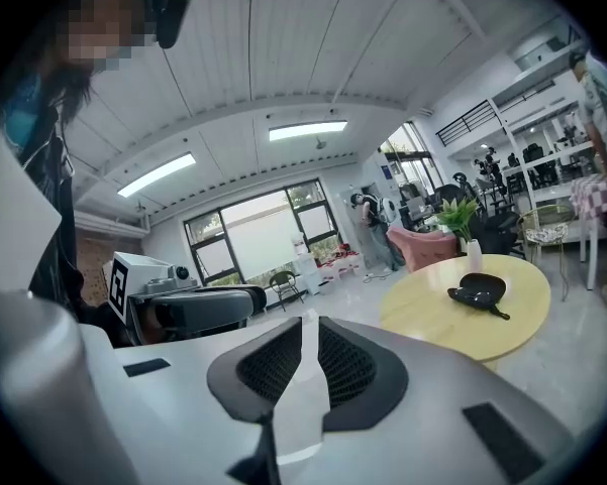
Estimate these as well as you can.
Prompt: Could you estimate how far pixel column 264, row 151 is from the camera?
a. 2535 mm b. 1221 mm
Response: a

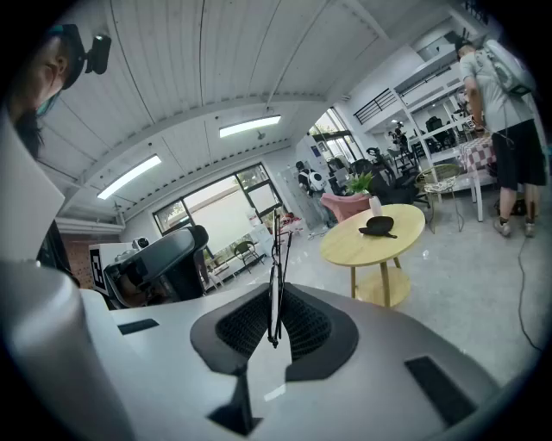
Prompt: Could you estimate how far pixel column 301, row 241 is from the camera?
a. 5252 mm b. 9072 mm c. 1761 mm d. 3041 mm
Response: d

